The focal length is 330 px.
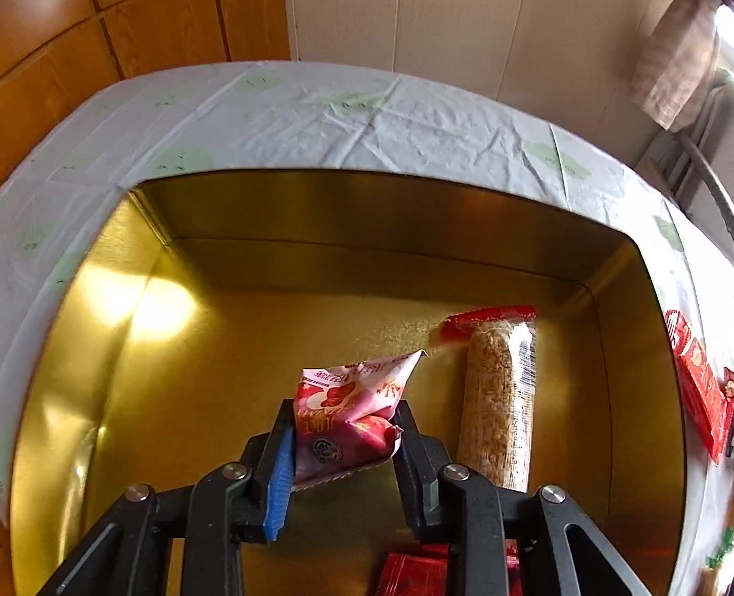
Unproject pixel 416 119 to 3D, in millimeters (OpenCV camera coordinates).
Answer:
(44, -152, 246)

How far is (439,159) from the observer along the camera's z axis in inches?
8.60

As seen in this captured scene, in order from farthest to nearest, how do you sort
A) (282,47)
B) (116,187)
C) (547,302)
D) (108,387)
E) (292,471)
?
(282,47) > (116,187) > (547,302) > (108,387) > (292,471)

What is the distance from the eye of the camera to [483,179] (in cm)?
21.0

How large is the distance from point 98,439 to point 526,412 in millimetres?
202

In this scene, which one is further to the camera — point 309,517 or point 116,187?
point 116,187

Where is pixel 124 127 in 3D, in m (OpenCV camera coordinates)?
(-0.273, -0.207, 0.263)

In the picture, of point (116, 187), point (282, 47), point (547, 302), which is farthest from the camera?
point (282, 47)

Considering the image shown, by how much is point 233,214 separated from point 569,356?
0.634 feet

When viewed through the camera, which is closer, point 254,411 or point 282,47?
point 254,411

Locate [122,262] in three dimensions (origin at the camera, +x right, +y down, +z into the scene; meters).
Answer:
(-0.129, -0.022, 0.138)

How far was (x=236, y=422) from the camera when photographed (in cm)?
12.9

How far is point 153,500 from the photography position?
56mm

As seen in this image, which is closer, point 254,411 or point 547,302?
point 254,411

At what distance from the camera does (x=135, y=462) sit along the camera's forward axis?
0.371 feet

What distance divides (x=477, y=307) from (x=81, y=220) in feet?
0.986

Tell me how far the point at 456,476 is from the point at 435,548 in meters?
0.059

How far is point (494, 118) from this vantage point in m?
0.262

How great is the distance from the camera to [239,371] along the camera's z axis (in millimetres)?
141

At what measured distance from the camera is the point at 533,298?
0.165 m

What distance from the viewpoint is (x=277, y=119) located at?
243 millimetres

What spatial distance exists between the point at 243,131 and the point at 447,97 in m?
0.196

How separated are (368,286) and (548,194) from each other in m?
0.159
